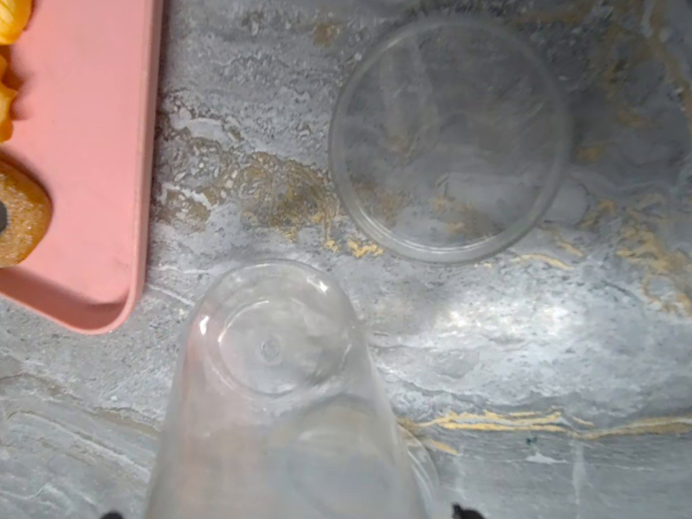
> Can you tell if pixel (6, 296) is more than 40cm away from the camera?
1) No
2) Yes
1) No
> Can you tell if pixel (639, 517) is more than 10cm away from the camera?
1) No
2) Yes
2) Yes
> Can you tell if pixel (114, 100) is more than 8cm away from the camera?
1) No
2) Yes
2) Yes
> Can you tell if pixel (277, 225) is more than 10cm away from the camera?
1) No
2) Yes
2) Yes
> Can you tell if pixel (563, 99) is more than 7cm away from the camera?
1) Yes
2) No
1) Yes
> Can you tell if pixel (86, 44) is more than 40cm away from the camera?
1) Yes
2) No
2) No
